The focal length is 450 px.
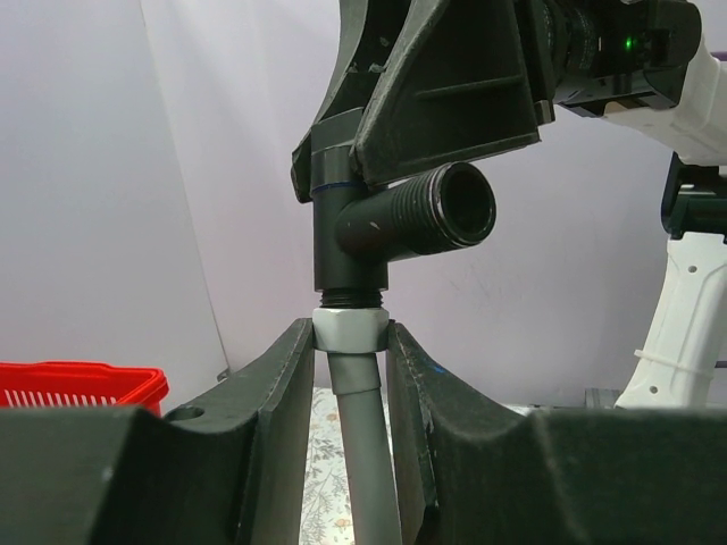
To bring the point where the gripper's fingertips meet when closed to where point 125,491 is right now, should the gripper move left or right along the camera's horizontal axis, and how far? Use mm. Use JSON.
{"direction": "left", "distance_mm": 16}

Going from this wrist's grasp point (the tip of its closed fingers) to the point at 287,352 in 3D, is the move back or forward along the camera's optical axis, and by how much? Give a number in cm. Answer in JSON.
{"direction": "back", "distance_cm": 3.9}

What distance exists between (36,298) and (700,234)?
84.3 cm

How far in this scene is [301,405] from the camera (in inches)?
4.32

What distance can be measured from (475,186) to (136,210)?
83.9cm

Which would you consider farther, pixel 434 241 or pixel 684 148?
pixel 684 148

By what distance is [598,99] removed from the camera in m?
0.289

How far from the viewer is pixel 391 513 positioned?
0.133 metres

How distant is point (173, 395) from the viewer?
0.887m

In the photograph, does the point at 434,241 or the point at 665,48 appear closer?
the point at 434,241

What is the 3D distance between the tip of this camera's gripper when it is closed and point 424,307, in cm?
65.4

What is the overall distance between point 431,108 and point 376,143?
2.8 centimetres

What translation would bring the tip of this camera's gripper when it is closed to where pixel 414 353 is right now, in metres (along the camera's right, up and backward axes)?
(0.016, -0.001, 0.040)

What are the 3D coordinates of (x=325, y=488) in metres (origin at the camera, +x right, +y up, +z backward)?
(-0.040, -0.293, -0.611)

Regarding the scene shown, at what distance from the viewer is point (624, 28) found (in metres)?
0.245

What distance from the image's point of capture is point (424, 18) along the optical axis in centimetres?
14.2

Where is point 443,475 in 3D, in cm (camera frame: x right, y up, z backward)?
(1.1, -2.5, -5.6)

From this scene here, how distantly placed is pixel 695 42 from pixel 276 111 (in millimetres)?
638

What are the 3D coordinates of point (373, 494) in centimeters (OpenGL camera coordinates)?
(0.6, -6.5, -13.2)

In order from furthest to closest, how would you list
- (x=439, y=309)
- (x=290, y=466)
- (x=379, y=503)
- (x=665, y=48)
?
(x=439, y=309) > (x=665, y=48) > (x=379, y=503) > (x=290, y=466)

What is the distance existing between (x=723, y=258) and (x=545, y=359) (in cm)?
37.6

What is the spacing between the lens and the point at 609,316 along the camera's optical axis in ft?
2.225

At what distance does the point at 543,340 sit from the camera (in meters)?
0.728

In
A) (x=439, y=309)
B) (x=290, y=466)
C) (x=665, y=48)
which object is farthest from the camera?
(x=439, y=309)

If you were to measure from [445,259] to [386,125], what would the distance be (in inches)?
24.84

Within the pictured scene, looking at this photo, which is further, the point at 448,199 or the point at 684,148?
the point at 684,148

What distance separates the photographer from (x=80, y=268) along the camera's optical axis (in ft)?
2.368
